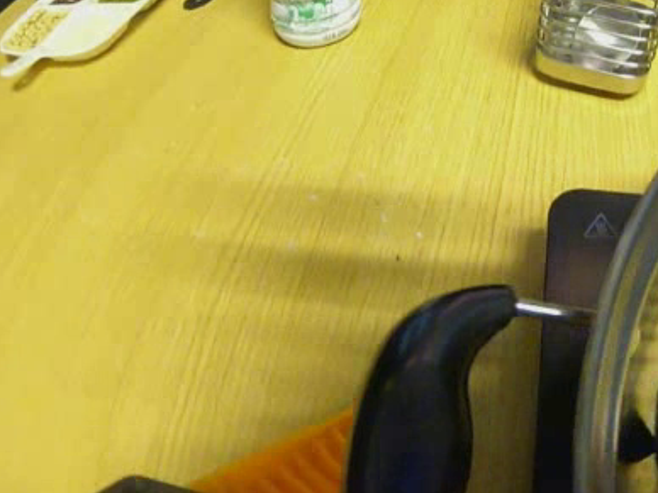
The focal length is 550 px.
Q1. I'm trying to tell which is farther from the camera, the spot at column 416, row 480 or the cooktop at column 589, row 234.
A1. the cooktop at column 589, row 234

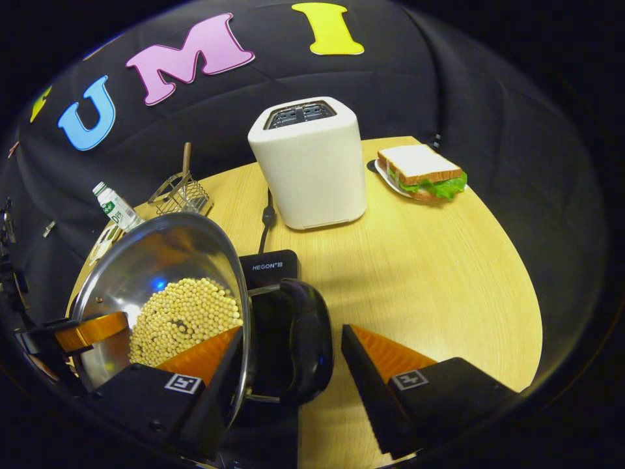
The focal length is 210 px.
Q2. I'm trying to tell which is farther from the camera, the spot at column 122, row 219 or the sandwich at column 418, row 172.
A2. the spot at column 122, row 219

